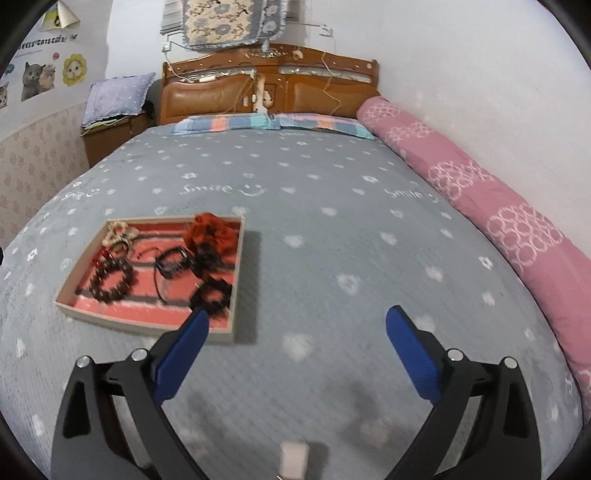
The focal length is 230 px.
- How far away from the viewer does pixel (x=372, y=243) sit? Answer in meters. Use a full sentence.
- The camera sees pixel (x=372, y=243) at a depth of 0.438 m.
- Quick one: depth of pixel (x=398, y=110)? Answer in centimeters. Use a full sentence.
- The distance from the camera to pixel (x=398, y=110) is 121.2 cm.
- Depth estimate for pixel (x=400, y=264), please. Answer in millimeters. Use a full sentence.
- Pixel (x=400, y=264) has a depth from the camera of 394 mm.
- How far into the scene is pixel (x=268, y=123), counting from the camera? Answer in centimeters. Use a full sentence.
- The distance from the camera to pixel (x=268, y=123) is 123.2 cm.
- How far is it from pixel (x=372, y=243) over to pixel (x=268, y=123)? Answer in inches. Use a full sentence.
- Between pixel (x=372, y=243) and pixel (x=268, y=123), the distance is 44.0 in.
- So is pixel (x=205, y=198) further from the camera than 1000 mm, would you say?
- no
